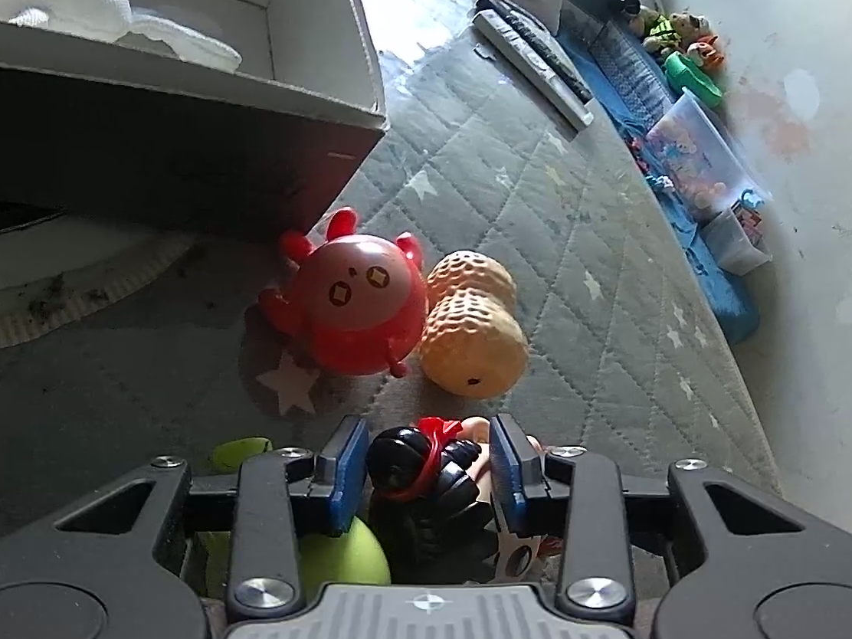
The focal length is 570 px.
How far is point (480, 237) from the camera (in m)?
0.334
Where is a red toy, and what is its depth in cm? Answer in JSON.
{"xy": [356, 295], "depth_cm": 18.2}
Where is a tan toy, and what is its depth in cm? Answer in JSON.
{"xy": [475, 350], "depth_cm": 22.0}
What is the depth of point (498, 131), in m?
0.431
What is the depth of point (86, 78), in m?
0.126
